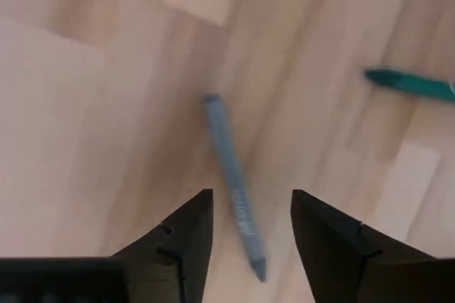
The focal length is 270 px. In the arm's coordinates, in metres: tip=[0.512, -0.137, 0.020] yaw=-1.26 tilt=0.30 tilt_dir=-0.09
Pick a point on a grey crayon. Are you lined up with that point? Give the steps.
Grey crayon: pixel (233, 195)
Going straight down, the gripper lands at: (249, 193)
Error right in the picture ≈ -0.007 m
Error up in the picture ≈ -0.001 m
Picture right, in the arm's axes = (cos(yaw), sin(yaw)) = (cos(-1.26), sin(-1.26)) = (0.306, -0.952)
Picture up, in the arm's axes = (-sin(yaw), cos(yaw)) = (0.952, 0.306)
Move = error right × picture right + error up × picture up = -0.007 × (0.306, -0.952) + (-0.001) × (0.952, 0.306) = (-0.003, 0.006) m
New position = tip + move = (0.512, -0.137) + (-0.003, 0.006) = (0.509, -0.131) m
Distance to move = √((-0.003)² + 0.006²) = 0.007 m
Lined up (within 0.02 m)? 0.007 < 0.02, so yes
